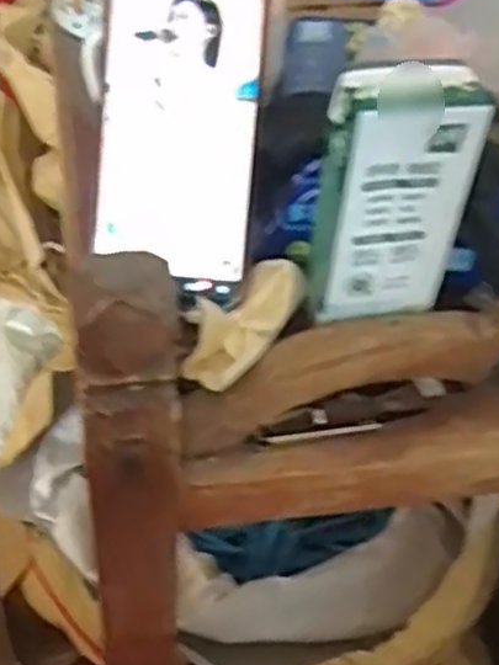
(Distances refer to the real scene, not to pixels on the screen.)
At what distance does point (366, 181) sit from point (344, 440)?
0.478 feet

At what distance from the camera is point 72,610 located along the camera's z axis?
79.8 cm

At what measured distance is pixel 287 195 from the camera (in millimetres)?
425

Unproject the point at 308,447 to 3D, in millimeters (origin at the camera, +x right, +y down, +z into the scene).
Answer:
(31, 60, 434)

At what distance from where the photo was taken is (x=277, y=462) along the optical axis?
42.6 cm

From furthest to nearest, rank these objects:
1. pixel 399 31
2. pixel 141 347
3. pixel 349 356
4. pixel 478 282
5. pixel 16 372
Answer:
pixel 16 372
pixel 399 31
pixel 478 282
pixel 349 356
pixel 141 347

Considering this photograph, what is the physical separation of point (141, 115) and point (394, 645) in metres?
0.40

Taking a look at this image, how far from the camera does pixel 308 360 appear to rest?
0.40 meters

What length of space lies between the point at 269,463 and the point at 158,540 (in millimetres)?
71

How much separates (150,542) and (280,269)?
156mm

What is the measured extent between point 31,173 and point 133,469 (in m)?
0.68

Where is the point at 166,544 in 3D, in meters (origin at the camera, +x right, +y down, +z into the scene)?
(-0.043, 0.112, 0.437)

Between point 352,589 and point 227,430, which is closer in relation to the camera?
point 227,430

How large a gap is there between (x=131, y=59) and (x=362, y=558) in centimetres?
40.5

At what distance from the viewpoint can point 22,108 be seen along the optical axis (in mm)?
1067

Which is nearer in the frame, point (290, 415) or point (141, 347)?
point (141, 347)

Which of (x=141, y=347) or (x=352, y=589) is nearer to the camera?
(x=141, y=347)

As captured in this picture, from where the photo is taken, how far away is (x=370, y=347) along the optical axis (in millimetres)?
395

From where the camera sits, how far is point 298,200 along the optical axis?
1.419 feet

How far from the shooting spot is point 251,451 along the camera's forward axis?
1.400 ft

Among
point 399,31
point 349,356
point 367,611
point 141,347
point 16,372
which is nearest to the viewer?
point 141,347

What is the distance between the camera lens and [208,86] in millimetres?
404

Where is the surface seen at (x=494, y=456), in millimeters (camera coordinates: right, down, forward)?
(128, 65, 443)
